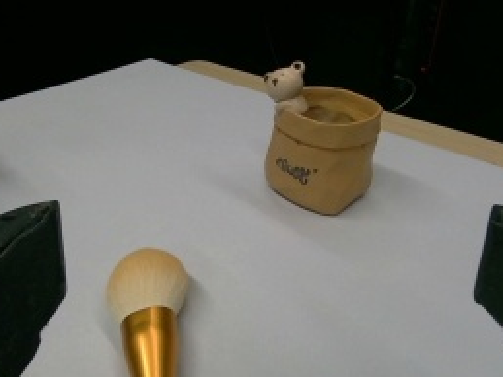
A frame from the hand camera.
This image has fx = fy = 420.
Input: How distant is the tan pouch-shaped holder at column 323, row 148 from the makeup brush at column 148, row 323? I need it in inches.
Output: 6.4 in
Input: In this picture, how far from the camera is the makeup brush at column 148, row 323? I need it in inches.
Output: 8.4 in
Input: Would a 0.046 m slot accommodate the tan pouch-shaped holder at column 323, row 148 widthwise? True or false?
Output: false
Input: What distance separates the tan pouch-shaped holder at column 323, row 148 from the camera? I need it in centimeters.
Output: 29.4 cm
